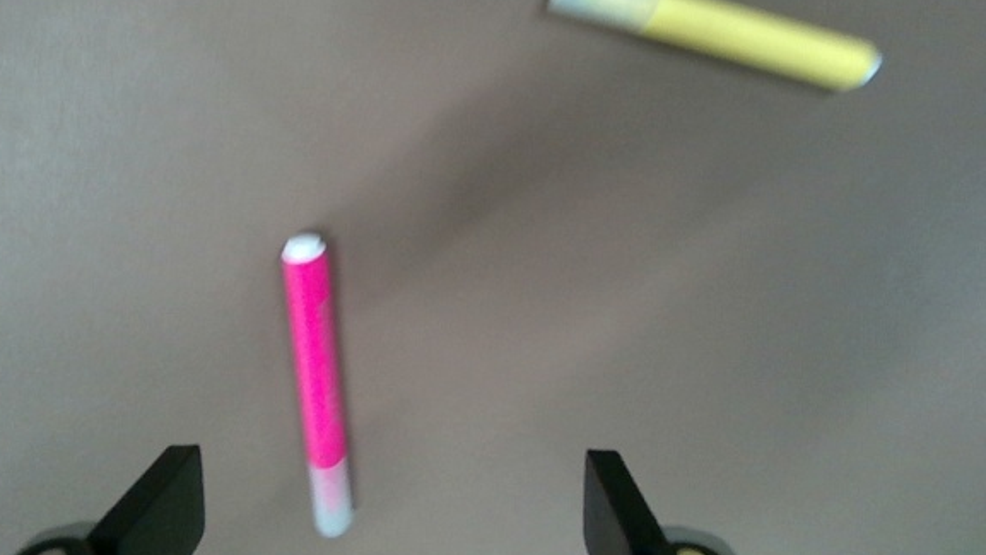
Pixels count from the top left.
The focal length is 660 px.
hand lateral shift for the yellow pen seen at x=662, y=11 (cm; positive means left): -9.0
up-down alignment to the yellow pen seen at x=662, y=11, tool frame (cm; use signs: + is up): 12.8
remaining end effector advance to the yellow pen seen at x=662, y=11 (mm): 87
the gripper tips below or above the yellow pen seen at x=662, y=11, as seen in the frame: below
